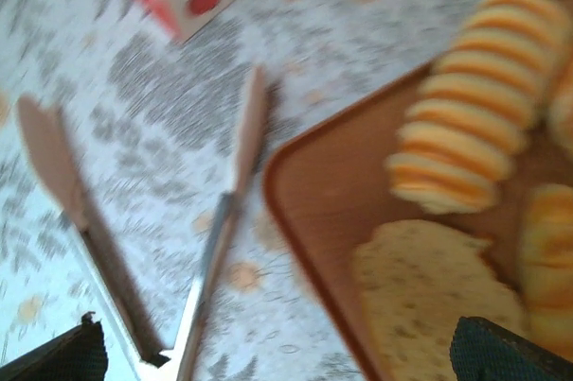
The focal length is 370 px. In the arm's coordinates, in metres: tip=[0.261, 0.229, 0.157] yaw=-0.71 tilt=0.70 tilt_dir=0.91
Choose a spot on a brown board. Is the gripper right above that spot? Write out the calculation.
Brown board: at (333, 212)
Spot straight below the gripper: (287, 316)
Gap right in the image: about 0.031 m
Gap up in the image: about 0.066 m
Image right, in the arm's axes = (cos(yaw), sin(yaw)) = (cos(-0.71), sin(-0.71)) = (0.758, -0.652)
Image up, in the arm's axes = (-sin(yaw), cos(yaw)) = (0.652, 0.758)
Move = gap right * image right + gap up * image up = 0.031 * (0.758, -0.652) + 0.066 * (0.652, 0.758) = (0.067, 0.030) m
New position = tip + move = (0.261, 0.229) + (0.067, 0.030) = (0.328, 0.259) m
Length of the move = sqrt(0.067^2 + 0.030^2) = 0.073 m
Lined up (within 0.02 m)? 0.073 >= 0.02, so no
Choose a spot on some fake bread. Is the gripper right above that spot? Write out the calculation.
Fake bread: at (465, 127)
Spot straight below the gripper: (287, 316)
Gap right in the image: about 0.104 m
Gap up in the image: about 0.106 m
Image right, in the arm's axes = (cos(yaw), sin(yaw)) = (cos(-0.71), sin(-0.71)) = (0.758, -0.652)
Image up, in the arm's axes = (-sin(yaw), cos(yaw)) = (0.652, 0.758)
Move = gap right * image right + gap up * image up = 0.104 * (0.758, -0.652) + 0.106 * (0.652, 0.758) = (0.148, 0.013) m
New position = tip + move = (0.261, 0.229) + (0.148, 0.013) = (0.409, 0.242) m
Length of the move = sqrt(0.148^2 + 0.013^2) = 0.149 m
Lined up (within 0.02 m)? 0.149 >= 0.02, so no
